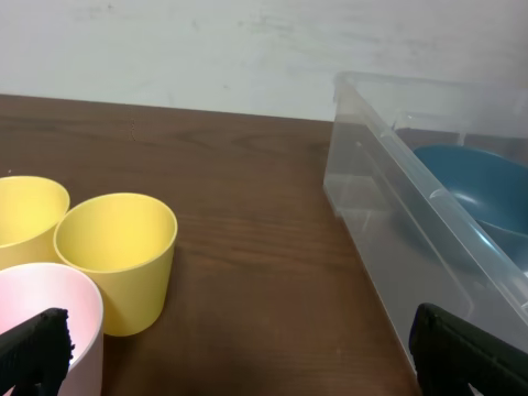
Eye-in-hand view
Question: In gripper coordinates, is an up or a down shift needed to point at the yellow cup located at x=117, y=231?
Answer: down

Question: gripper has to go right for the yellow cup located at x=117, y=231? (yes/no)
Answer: no

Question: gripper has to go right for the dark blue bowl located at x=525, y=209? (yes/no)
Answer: yes

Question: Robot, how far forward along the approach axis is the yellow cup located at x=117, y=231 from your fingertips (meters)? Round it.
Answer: ~0.16 m

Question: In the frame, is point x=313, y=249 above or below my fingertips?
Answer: above

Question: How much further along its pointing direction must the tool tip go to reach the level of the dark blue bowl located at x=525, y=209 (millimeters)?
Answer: ~268 mm

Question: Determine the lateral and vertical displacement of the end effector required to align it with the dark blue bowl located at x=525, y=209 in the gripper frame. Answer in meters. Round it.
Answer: right by 0.32 m, then down by 0.11 m

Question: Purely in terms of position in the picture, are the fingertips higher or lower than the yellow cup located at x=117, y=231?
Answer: lower

